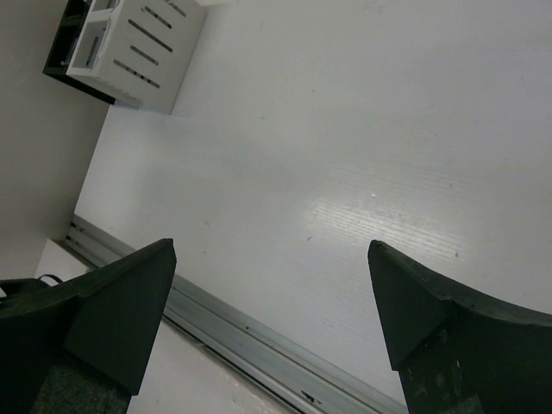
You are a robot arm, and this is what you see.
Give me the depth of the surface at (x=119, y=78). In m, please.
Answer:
It's roughly 0.489 m from the lens.
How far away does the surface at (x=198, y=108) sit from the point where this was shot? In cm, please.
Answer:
Somewhere near 52.8 cm.
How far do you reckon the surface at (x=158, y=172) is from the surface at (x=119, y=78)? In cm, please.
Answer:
Approximately 15.0 cm.
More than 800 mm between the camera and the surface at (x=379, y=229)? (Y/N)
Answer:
N
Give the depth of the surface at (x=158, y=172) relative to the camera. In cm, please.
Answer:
I'd estimate 55.3 cm.
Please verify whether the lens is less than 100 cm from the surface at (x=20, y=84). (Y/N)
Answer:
Y
